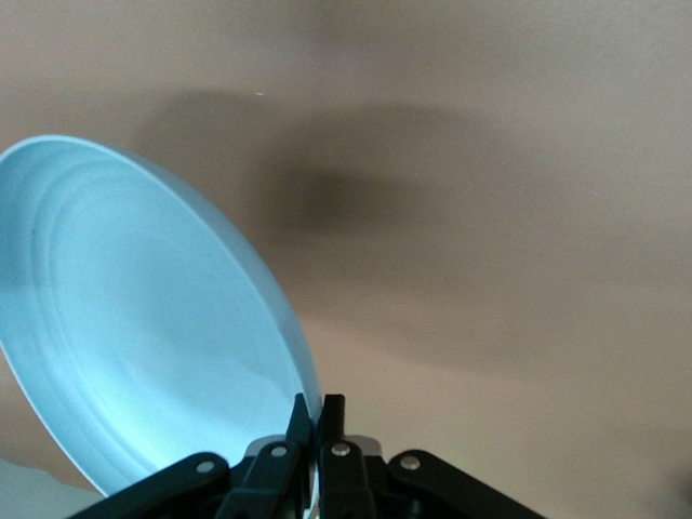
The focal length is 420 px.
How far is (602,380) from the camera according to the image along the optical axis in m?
0.32

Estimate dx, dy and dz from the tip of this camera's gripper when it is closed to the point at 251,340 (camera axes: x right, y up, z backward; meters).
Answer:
(-0.029, 0.027, -0.008)

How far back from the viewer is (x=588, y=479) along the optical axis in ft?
1.29

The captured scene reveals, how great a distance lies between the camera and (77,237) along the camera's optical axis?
186 millimetres

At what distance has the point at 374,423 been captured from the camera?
0.43m

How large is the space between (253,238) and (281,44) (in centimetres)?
14.2

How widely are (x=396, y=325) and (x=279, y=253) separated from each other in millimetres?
110

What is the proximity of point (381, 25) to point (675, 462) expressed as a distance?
0.41 m

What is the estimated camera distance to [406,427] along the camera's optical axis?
0.42 metres

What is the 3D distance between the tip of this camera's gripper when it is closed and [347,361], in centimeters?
21.9

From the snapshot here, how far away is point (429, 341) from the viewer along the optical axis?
33.9 centimetres

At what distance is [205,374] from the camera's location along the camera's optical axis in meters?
0.20

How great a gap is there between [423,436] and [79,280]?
344mm

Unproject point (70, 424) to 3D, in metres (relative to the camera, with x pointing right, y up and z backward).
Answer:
(-0.151, -0.089, -0.226)

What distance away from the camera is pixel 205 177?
0.993 ft

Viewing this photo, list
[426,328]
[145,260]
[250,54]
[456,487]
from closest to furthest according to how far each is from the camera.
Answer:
[456,487]
[145,260]
[250,54]
[426,328]

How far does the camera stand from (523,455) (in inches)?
15.62

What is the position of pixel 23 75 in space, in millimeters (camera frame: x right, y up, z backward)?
(-229, 131, -292)

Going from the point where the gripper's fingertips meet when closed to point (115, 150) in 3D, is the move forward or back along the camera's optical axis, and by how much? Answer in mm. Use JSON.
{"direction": "back", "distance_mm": 20}

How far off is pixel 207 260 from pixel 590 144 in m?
0.21

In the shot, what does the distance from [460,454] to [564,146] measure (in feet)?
1.06

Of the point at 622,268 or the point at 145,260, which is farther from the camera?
the point at 622,268

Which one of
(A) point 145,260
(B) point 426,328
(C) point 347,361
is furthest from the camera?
(C) point 347,361

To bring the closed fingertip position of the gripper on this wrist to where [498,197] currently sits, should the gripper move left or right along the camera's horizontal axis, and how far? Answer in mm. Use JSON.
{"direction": "right", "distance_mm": 103}

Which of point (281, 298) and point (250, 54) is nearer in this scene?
point (281, 298)

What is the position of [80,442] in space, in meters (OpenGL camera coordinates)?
(-0.146, -0.099, -0.226)

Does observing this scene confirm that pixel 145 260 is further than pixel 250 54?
No
